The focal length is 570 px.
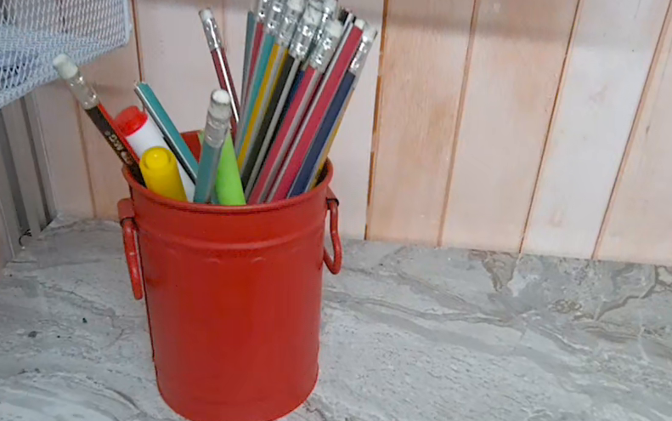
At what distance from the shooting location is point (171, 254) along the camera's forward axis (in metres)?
0.249

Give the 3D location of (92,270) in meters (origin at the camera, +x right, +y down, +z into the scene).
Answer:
(-0.171, 0.041, 0.400)

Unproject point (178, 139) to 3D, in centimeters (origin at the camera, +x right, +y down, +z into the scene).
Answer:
(-6.9, -2.7, 25.9)

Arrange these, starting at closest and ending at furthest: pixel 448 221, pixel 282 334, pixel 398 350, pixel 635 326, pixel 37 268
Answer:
pixel 282 334 < pixel 398 350 < pixel 635 326 < pixel 37 268 < pixel 448 221

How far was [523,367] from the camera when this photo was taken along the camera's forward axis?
1.089 ft

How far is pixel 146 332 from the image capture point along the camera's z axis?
1.125ft

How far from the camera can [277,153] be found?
25.0 cm

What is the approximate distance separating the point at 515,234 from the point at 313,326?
9.86 inches

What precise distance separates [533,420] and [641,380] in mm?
84

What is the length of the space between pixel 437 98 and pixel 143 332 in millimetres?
260

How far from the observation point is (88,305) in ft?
1.196

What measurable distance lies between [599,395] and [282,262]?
0.654ft

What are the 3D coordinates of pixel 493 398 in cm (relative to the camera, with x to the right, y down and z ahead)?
(8.7, 9.9, 30.7)

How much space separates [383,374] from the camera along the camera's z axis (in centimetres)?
31.9

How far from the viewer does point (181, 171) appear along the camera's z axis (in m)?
0.253

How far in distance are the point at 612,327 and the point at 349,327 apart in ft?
0.579

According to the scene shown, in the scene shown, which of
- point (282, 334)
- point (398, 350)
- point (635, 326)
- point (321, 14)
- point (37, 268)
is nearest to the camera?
point (321, 14)

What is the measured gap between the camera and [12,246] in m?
0.427

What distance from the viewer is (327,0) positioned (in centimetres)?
23.9

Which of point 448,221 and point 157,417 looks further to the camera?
point 448,221

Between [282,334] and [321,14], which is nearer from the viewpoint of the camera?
[321,14]

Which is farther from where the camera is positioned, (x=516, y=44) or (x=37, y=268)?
(x=516, y=44)

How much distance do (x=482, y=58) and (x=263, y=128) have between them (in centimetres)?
24.0
